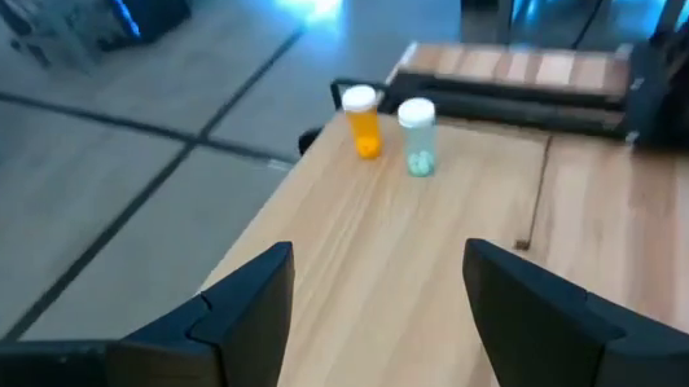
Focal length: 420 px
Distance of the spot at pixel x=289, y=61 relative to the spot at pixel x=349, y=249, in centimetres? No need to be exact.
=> 233 cm
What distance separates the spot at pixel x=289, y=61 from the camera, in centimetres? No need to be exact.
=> 246 cm
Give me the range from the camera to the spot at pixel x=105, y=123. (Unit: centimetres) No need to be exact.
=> 242 cm
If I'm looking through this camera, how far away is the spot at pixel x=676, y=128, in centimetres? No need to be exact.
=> 48 cm
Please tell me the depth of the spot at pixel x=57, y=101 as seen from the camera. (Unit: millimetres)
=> 2735 mm
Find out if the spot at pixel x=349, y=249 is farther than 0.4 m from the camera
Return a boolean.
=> False
